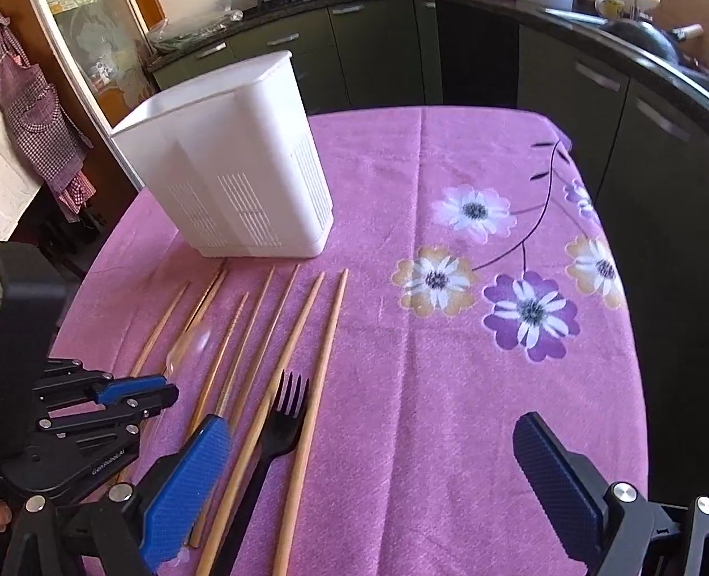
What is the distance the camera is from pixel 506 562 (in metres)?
0.133

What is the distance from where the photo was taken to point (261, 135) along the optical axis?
19.1 cm

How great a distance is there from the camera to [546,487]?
0.247ft

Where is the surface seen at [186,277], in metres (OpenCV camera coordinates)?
(-0.164, -0.014, 0.314)

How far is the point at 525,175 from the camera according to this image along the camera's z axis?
1.013ft

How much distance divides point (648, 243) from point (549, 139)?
0.385 m

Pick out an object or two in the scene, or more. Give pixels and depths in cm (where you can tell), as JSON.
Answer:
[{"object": "apron", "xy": [39, 114]}, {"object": "table", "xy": [483, 403], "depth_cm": 19.4}]

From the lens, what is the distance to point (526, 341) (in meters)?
0.210

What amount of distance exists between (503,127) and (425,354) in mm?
315

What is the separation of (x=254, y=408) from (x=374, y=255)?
14.8cm

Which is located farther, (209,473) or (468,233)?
(468,233)

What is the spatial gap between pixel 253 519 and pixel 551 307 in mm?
248

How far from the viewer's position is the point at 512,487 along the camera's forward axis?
15.9cm

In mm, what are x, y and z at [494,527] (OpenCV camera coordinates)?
(77, 131, 148)

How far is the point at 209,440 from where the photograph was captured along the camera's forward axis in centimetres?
9.5

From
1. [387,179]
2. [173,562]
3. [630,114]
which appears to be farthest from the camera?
[630,114]

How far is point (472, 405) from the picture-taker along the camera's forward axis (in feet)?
0.638

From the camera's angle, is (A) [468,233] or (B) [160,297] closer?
(A) [468,233]
